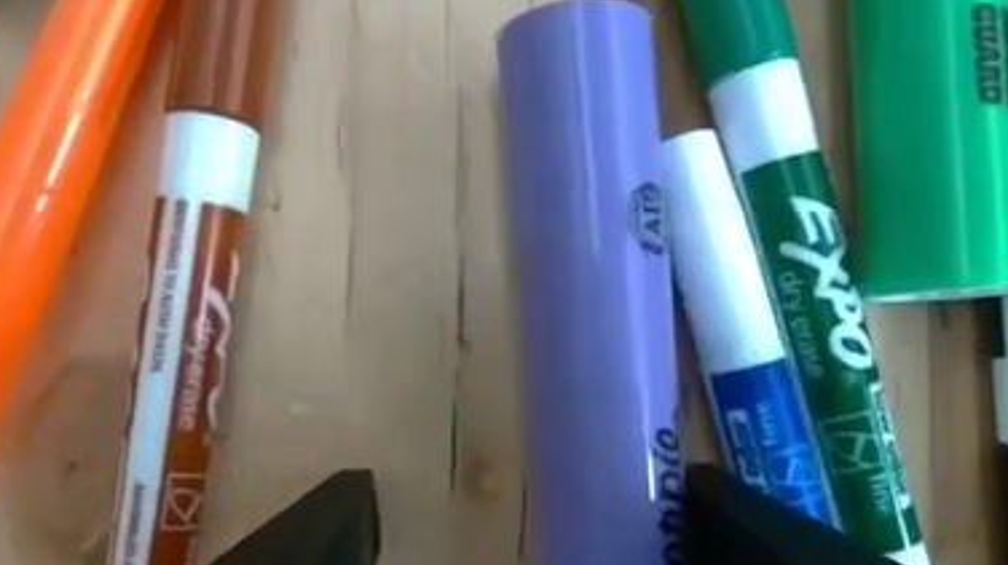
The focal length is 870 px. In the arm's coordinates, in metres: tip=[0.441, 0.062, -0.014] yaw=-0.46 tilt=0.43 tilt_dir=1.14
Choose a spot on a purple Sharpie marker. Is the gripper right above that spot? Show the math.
Purple Sharpie marker: pixel (596, 378)
Spot straight below the gripper: (533, 500)
Offset right in the picture ≈ 0.005 m
Offset up in the picture ≈ 0.014 m
Picture right, in the arm's axes = (cos(yaw), sin(yaw)) = (cos(-0.46), sin(-0.46)) = (0.896, -0.444)
Picture up, in the arm's axes = (-sin(yaw), cos(yaw)) = (0.444, 0.896)
Move = offset right * picture right + offset up * picture up = 0.005 * (0.896, -0.444) + 0.014 * (0.444, 0.896) = (0.011, 0.010) m
Target = tip + move = (0.441, 0.062) + (0.011, 0.010) = (0.452, 0.072) m
Length of the move = sqrt(0.011^2 + 0.010^2) = 0.015 m
Lined up (within 0.02 m)? 0.015 < 0.02, so yes
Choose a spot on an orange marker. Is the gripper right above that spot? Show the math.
Orange marker: pixel (20, 218)
Spot straight below the gripper: (533, 500)
Offset right in the picture ≈ -0.058 m
Offset up in the picture ≈ 0.032 m
Picture right, in the arm's axes = (cos(yaw), sin(yaw)) = (cos(-0.46), sin(-0.46)) = (0.896, -0.444)
Picture up, in the arm's axes = (-sin(yaw), cos(yaw)) = (0.444, 0.896)
Move = offset right * picture right + offset up * picture up = -0.058 * (0.896, -0.444) + 0.032 * (0.444, 0.896) = (-0.038, 0.054) m
Target = tip + move = (0.441, 0.062) + (-0.038, 0.054) = (0.403, 0.116) m
Length of the move = sqrt((-0.038)^2 + 0.054^2) = 0.066 m
Lined up (within 0.02 m)? 0.066 >= 0.02, so no
